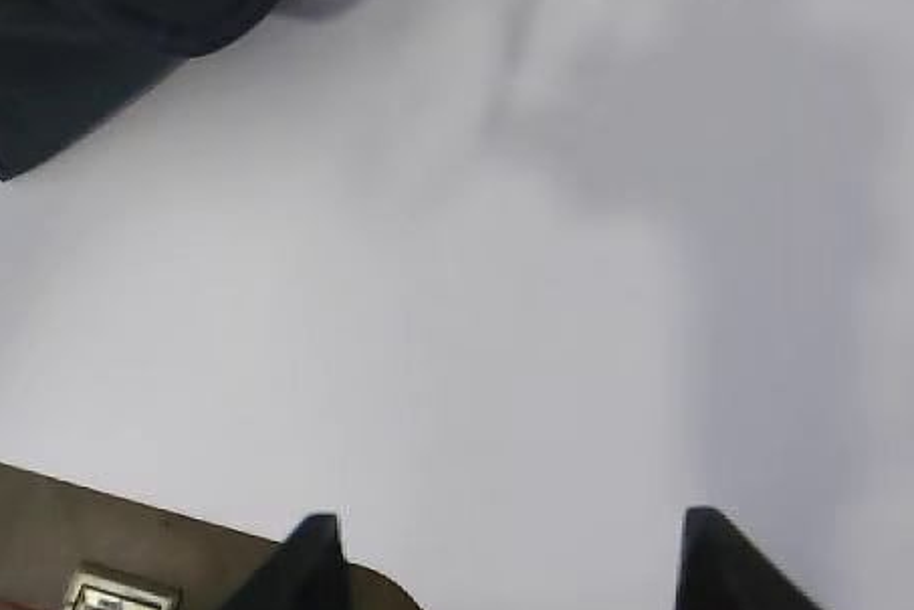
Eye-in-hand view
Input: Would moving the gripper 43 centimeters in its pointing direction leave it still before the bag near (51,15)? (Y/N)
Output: N
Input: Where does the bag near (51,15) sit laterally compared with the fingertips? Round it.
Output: Close to 7 inches left.
